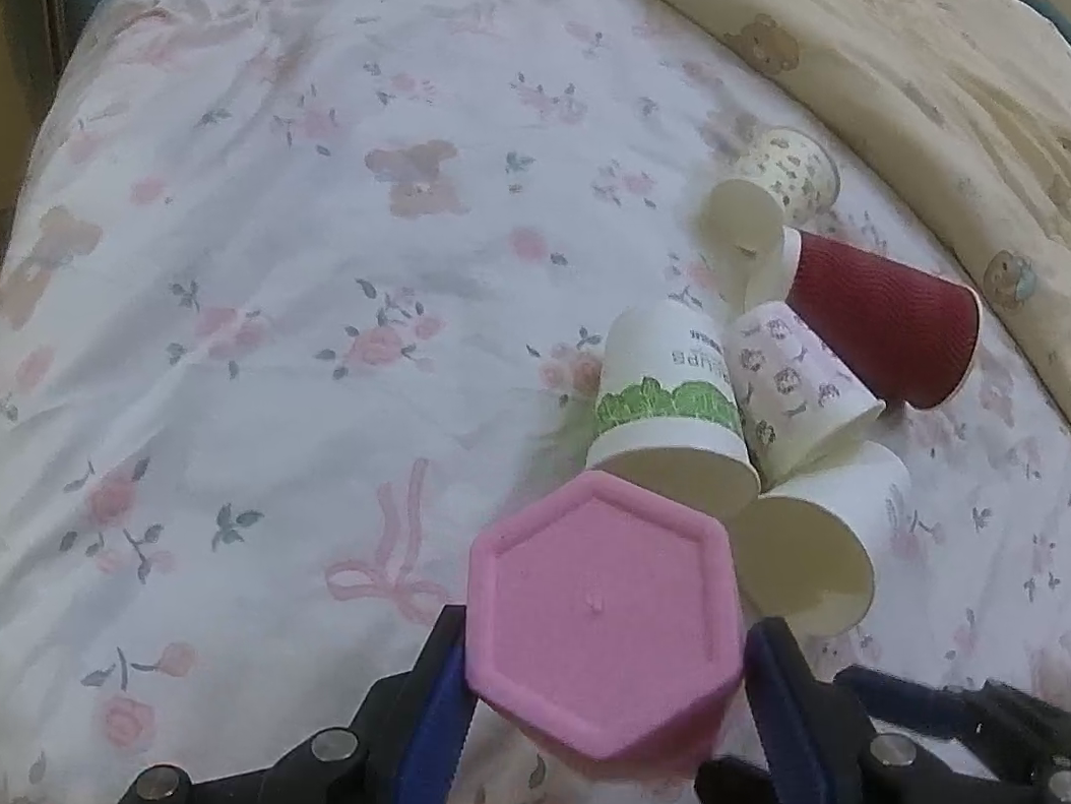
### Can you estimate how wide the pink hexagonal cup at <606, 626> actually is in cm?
4.7cm

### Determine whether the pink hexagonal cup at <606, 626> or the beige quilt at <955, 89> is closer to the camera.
the pink hexagonal cup

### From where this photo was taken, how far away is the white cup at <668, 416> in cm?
22.8cm

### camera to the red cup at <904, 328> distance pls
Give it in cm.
31.6cm

